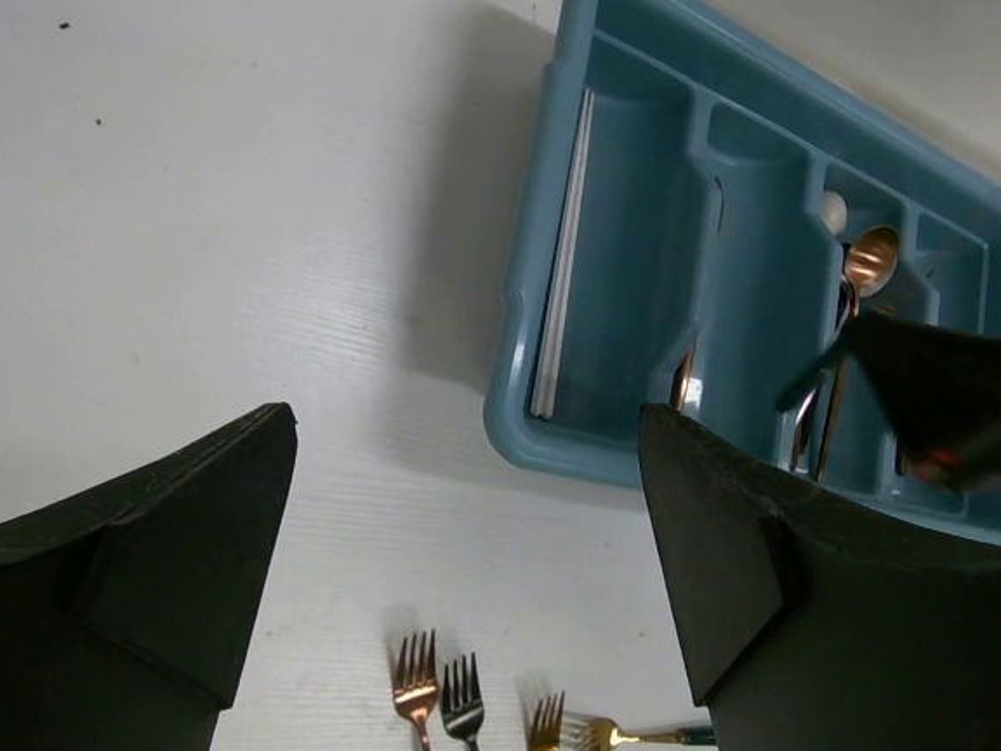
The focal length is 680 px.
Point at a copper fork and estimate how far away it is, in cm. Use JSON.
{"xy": [416, 671], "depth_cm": 40.3}
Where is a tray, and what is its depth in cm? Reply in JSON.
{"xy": [675, 216], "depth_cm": 45.0}
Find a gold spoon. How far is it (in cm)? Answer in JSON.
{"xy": [871, 259], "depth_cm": 54.1}
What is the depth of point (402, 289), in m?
0.416
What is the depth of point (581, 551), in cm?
46.3
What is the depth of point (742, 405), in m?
0.506
